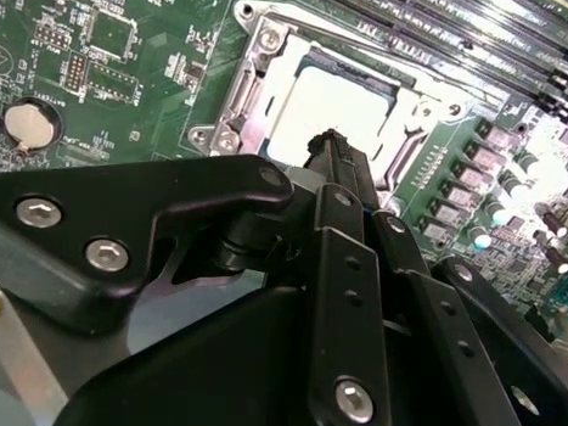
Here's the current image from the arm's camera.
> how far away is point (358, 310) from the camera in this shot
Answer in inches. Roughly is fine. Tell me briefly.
The camera is separated from point (358, 310) by 3 inches.
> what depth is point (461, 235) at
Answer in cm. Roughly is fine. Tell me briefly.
The camera is separated from point (461, 235) by 23 centimetres.
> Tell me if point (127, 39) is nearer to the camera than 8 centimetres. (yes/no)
No
